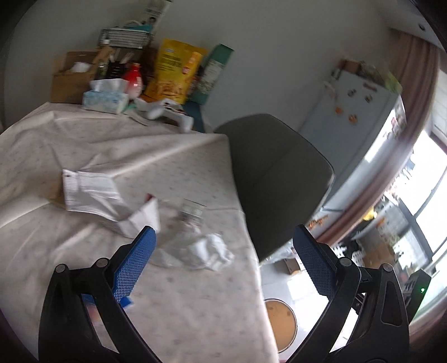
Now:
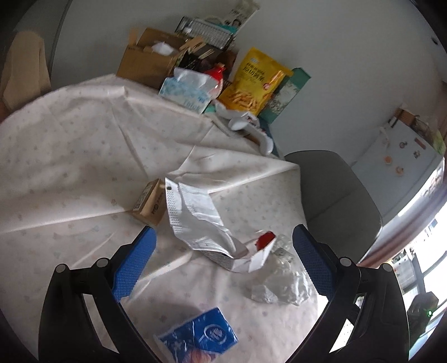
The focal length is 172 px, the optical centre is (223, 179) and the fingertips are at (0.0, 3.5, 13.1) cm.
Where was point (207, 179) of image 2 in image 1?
[112, 165]
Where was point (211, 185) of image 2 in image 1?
[114, 169]
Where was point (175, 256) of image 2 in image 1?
[81, 228]
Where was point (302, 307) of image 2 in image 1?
[225, 273]
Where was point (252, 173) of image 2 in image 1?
[159, 151]
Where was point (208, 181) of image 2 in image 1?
[112, 166]
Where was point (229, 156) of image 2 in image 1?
[136, 142]
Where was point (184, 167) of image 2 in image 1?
[94, 161]
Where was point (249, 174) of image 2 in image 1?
[154, 153]
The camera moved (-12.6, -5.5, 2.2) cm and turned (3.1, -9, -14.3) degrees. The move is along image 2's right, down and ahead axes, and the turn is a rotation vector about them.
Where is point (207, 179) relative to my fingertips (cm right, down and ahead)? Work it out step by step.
Same point in image 1: (112, 165)
Lens distortion: too large to triangulate
Estimated depth ≈ 28.1 cm
Right of the camera ≈ -2.5 cm
Down from the camera ≈ 0.1 cm
From the fingertips = (right, down, depth) − fingertips = (-2.5, 0.1, 28.1) − (0.0, 3.5, 13.1) = (-2.5, -3.4, 15.0) cm
Would the fingertips close on that exact spot? no
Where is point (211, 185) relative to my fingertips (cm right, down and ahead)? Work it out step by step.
Same point in image 1: (114, 169)
Lens distortion: too large to triangulate
Estimated depth ≈ 27.4 cm
Right of the camera = (x − centre x) × depth / focal length = (211 − 223) × 27.4 / 172 = -1.9 cm
Down from the camera = (y − centre y) × depth / focal length = (185 − 179) × 27.4 / 172 = 1.0 cm
From the fingertips = (right, down, depth) − fingertips = (-1.9, 1.0, 27.4) − (0.0, 3.5, 13.1) = (-1.9, -2.5, 14.3) cm
Would the fingertips close on that exact spot? no
